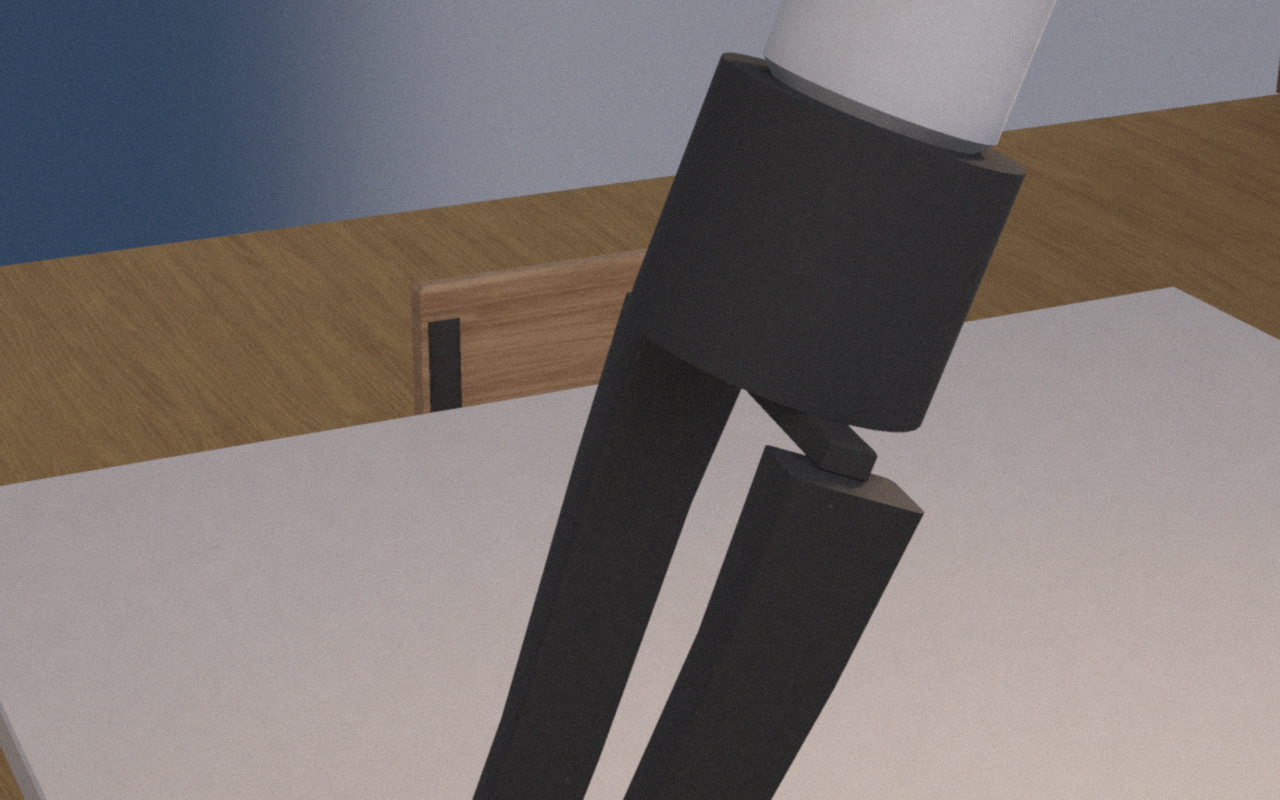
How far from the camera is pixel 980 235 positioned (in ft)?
1.49

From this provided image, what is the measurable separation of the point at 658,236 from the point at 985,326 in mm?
1368

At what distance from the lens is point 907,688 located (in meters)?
1.30

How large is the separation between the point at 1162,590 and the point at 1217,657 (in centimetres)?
8.2

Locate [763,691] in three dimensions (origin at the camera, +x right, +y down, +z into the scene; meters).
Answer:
(0.022, 0.053, 0.445)

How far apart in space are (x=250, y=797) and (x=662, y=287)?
0.79 metres

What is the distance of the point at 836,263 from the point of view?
0.44 m

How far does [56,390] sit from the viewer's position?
4075 mm

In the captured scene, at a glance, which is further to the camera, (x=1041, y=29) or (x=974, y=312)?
(x=974, y=312)

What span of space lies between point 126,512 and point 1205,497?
0.67 metres

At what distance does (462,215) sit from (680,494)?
4458 mm

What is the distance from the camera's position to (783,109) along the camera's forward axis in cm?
44.3

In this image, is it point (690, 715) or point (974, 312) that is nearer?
point (690, 715)

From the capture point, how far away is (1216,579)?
1.43 meters

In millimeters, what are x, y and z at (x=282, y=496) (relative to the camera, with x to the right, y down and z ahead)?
(-222, 60, 1527)

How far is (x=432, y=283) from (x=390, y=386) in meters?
2.08

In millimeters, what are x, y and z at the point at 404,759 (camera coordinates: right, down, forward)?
(-118, 180, 1235)

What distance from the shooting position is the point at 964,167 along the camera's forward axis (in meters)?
0.44

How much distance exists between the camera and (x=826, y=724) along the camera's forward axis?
126.9cm

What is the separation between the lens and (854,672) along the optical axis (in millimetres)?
1321

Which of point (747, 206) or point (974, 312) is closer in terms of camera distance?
point (747, 206)
